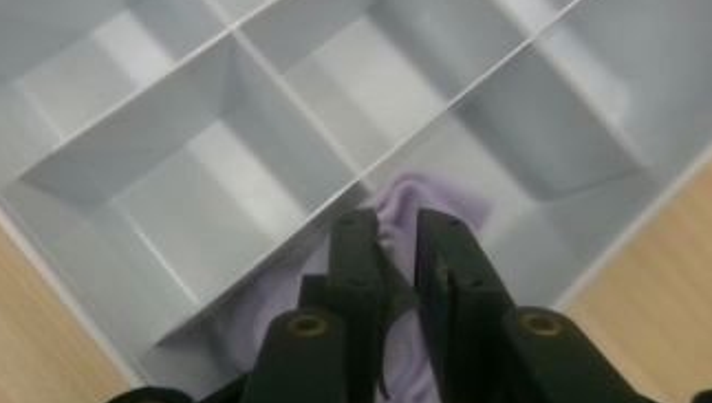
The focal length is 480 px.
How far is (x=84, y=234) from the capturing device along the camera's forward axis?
154 mm

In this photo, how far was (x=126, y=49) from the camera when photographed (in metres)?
0.197

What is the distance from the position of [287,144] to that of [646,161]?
5.18 inches

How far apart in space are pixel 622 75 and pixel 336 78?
0.134m

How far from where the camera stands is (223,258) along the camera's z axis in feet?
0.616

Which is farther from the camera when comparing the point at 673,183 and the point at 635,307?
the point at 635,307

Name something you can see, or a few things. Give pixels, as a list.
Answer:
- lilac cloth (270, 309)

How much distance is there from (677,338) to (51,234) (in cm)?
24.9

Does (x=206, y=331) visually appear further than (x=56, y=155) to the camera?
Yes

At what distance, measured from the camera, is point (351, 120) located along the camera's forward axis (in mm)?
206

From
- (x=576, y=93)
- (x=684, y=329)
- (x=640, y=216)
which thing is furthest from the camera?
(x=684, y=329)

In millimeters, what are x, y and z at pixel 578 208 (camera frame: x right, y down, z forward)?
(86, 3, 187)

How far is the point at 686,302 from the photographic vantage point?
0.716 ft

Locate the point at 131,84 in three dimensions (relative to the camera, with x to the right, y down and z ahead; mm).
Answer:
(-92, -47, 194)

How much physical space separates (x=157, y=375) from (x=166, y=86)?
87 mm

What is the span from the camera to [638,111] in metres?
0.220

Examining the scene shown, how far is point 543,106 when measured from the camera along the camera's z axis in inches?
7.08

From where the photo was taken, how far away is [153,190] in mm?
188
